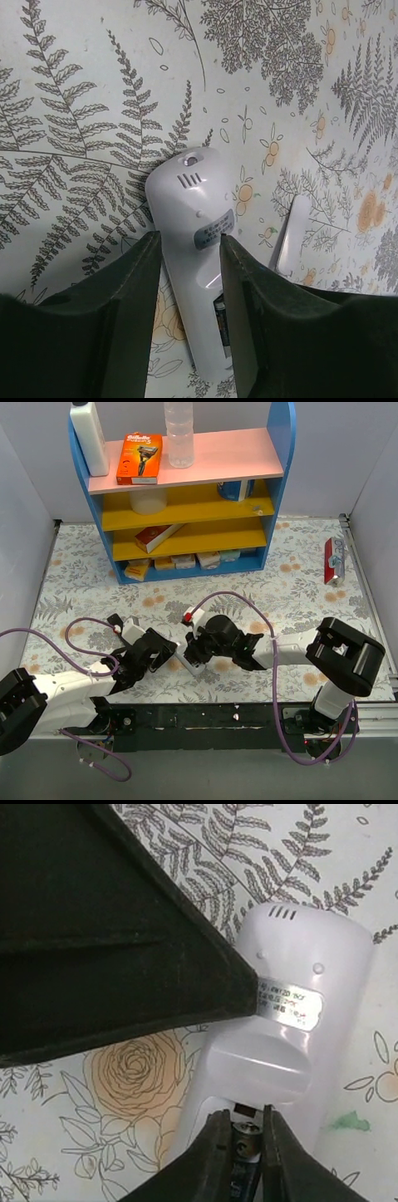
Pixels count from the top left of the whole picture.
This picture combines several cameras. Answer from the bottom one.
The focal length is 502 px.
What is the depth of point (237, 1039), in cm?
15.7
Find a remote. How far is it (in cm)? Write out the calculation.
Location: (290, 1022)
Endpoints: (194, 1080), (322, 1121)
Size in pixels = √((322 - 194)² + (1121 - 1080)²) = 134 px
Physical size ≈ 4.3 cm
Distance from the camera = focal length · physical size / size in pixels = 502 · 4.3 / 134 = 16.1 cm
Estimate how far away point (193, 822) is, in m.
0.19
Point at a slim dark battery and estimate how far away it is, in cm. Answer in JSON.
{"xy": [243, 1161], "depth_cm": 14.9}
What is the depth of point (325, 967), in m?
0.15
